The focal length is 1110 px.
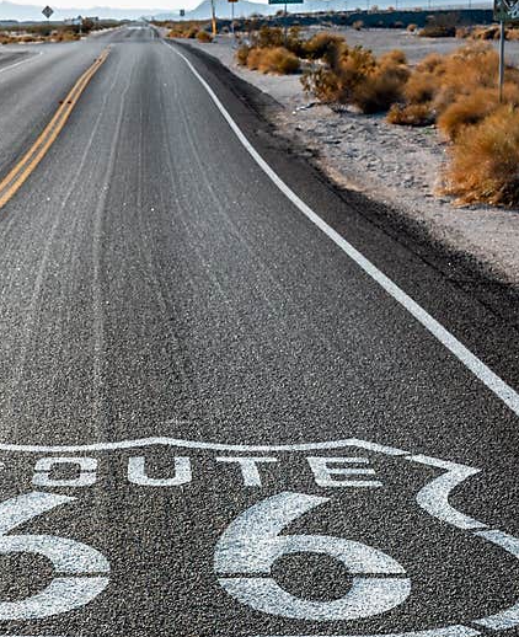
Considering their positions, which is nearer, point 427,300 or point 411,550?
point 411,550

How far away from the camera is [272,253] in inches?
426

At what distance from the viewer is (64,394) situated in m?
6.46

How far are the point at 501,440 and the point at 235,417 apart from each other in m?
1.40

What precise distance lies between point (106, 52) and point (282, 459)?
5111cm

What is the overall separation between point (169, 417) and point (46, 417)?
0.68 m

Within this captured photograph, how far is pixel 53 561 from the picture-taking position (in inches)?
169

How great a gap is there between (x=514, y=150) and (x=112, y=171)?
5888mm

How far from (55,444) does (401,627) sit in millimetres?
2370

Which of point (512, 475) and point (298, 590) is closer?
point (298, 590)

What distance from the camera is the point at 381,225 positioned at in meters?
12.5

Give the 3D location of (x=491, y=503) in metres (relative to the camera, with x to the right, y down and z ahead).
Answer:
(1.03, 0.82, 4.98)

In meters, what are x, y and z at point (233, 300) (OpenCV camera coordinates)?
(-0.21, -0.14, 8.88)

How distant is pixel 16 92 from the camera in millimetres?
30945

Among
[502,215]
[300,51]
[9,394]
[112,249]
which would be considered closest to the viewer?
[9,394]

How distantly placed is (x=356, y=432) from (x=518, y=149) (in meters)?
9.72

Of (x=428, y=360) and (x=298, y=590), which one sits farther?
(x=428, y=360)

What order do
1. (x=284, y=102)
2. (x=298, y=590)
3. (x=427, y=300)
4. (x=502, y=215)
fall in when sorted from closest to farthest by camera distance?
(x=298, y=590) → (x=427, y=300) → (x=502, y=215) → (x=284, y=102)

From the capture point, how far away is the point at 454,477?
17.4ft

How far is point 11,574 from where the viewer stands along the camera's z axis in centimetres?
418

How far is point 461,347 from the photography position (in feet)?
24.8

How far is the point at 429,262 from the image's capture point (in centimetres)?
1052

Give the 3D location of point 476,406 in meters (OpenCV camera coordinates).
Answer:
(1.22, 0.50, 6.34)
